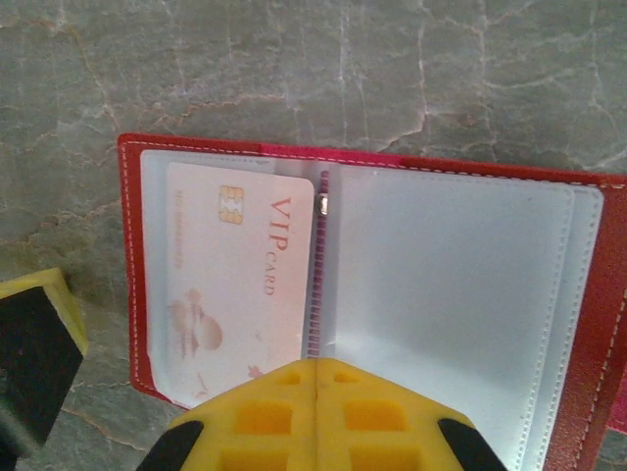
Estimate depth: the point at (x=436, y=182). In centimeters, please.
9.6
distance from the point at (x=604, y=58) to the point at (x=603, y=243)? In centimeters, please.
4.1
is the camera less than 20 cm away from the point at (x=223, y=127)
yes
